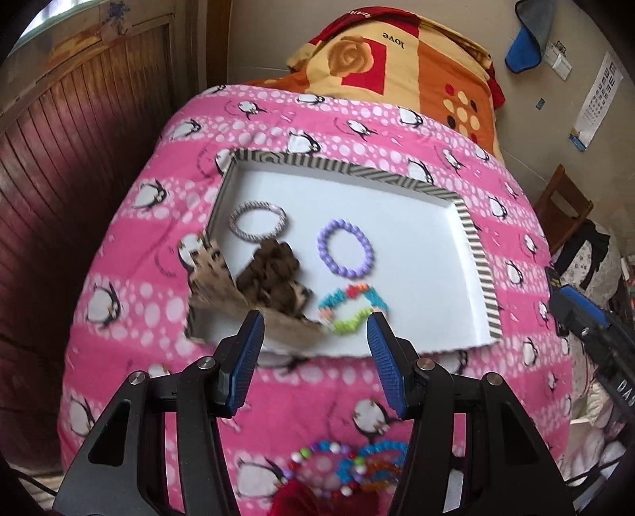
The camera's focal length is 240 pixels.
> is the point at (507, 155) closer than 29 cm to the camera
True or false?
False
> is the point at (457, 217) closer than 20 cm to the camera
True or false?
False
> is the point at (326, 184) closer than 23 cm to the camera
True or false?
False
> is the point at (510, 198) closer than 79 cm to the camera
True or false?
True
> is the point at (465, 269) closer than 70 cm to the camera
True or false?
True
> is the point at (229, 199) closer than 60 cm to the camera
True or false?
True
